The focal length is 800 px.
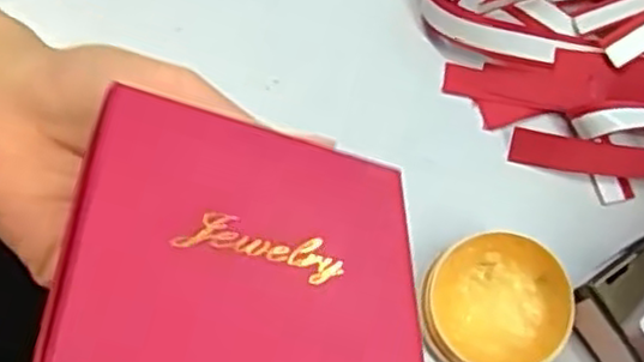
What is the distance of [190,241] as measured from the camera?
0.19 m

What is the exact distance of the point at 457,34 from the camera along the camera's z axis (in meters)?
0.35

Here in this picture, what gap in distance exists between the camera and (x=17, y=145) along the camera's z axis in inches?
9.42

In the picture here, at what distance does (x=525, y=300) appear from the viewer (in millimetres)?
303

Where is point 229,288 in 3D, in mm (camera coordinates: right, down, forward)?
(-22, 25, 192)

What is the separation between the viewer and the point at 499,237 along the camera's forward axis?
305 mm

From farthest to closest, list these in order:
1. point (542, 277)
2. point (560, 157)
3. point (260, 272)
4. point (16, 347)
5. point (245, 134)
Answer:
1. point (16, 347)
2. point (560, 157)
3. point (542, 277)
4. point (245, 134)
5. point (260, 272)

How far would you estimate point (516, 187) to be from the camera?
339 mm

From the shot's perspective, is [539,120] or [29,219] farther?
[539,120]

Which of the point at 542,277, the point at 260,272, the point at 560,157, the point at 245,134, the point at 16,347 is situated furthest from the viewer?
the point at 16,347

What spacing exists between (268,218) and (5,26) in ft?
0.39

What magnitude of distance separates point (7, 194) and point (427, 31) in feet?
0.65

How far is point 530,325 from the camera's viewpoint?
300mm

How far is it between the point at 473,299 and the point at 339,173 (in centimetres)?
10.0

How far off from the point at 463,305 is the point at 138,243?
15.4 cm

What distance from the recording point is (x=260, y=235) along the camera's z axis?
204 millimetres

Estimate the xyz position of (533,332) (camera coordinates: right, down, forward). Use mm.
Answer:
(79, 57, 300)

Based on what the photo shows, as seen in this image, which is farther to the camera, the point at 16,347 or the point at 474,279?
the point at 16,347

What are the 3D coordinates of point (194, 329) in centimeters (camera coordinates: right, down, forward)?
(-2.8, 3.3, 18.2)

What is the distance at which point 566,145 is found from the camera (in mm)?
333

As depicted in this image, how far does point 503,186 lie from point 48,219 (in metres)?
0.19

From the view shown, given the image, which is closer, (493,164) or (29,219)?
(29,219)
